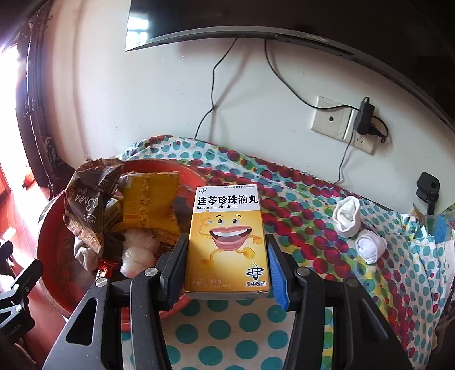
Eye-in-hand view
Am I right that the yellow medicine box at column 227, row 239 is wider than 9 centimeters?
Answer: nope
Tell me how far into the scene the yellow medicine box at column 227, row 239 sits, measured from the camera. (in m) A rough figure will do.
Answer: approx. 0.11 meters
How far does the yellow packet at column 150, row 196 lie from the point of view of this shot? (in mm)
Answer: approx. 222 millimeters
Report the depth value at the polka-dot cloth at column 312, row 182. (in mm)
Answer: approx. 385 millimeters
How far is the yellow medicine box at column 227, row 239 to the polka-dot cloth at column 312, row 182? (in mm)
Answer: approx. 350 millimeters
